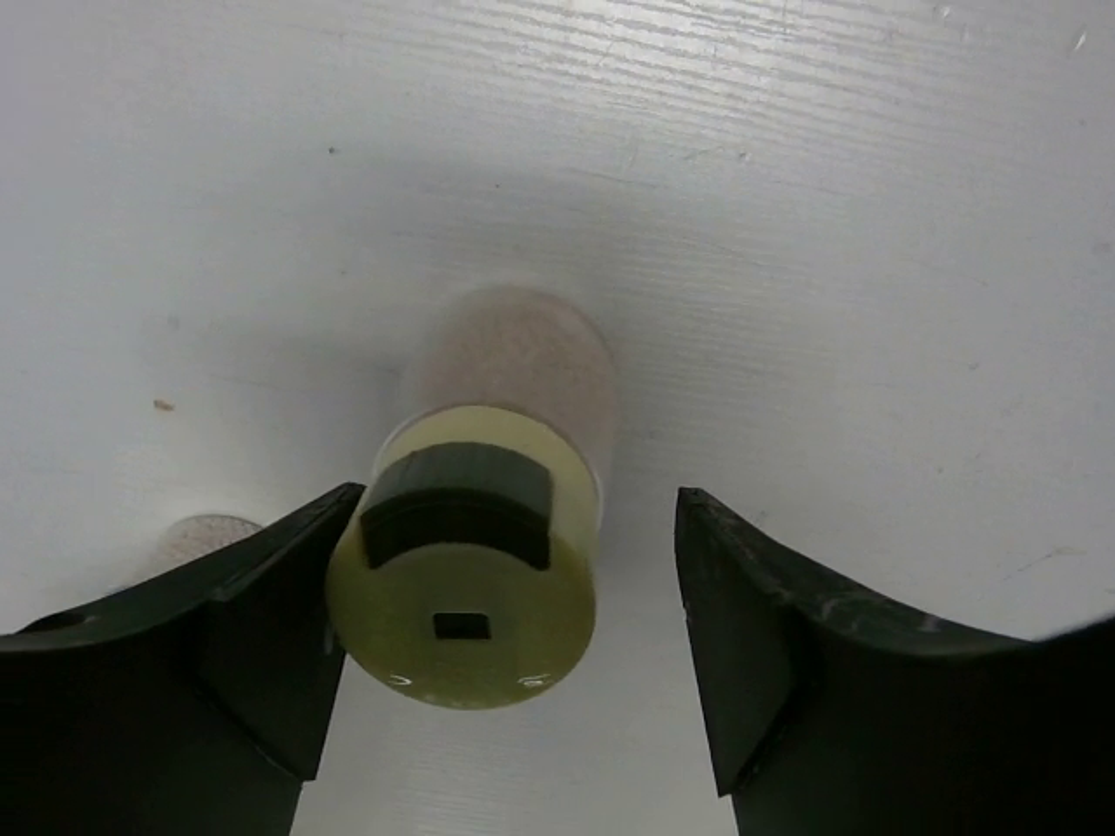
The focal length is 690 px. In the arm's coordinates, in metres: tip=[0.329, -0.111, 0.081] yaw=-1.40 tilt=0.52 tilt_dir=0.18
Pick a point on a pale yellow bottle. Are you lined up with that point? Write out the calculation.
Pale yellow bottle: pixel (462, 600)
Going straight down, the gripper lands at: (519, 501)
Gap right in the image ~ -0.007 m
Gap up in the image ~ 0.001 m
Image right, in the arm's axes = (cos(yaw), sin(yaw)) = (cos(-1.40), sin(-1.40)) = (0.170, -0.985)
Image up, in the arm's axes = (-sin(yaw), cos(yaw)) = (0.985, 0.170)
Move = gap right * image right + gap up * image up = -0.007 * (0.170, -0.985) + 0.001 * (0.985, 0.170) = (0.000, 0.007) m
New position = tip + move = (0.329, -0.111) + (0.000, 0.007) = (0.329, -0.104) m
Length of the move = sqrt(0.000**2 + 0.007**2) = 0.007 m
Lined up (within 0.02 m)? 0.007 < 0.02, so yes
